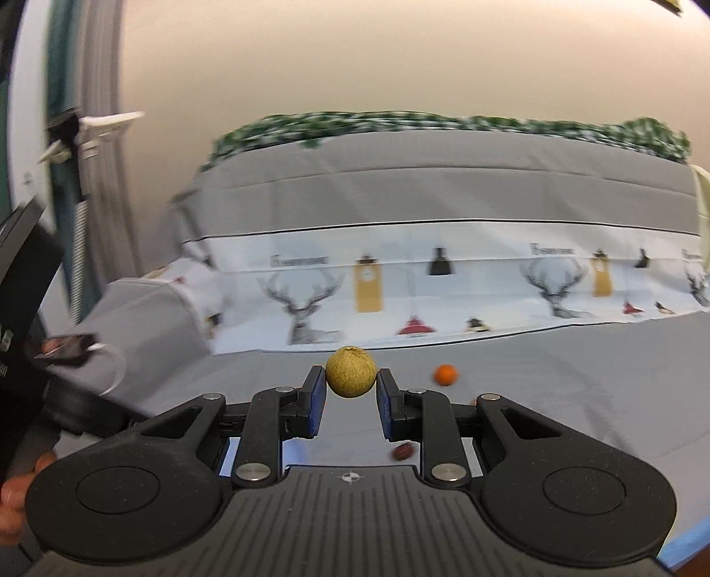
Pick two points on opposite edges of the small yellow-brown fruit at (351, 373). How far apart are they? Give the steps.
Physical span ≈ 2.1 cm
Endpoints: (332, 354), (368, 390)
Apparent span = sqrt((368 - 332)^2 + (390 - 354)^2) = 51 px
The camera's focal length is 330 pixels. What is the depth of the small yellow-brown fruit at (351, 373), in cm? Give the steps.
Depth = focal length * physical span / apparent span = 330 * 2.1 / 51 = 13.6 cm
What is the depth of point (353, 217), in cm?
74.1
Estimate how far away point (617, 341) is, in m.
0.543
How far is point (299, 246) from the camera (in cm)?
76.0
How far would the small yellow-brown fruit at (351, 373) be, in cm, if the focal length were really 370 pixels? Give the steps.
Depth = focal length * physical span / apparent span = 370 * 2.1 / 51 = 15.2 cm
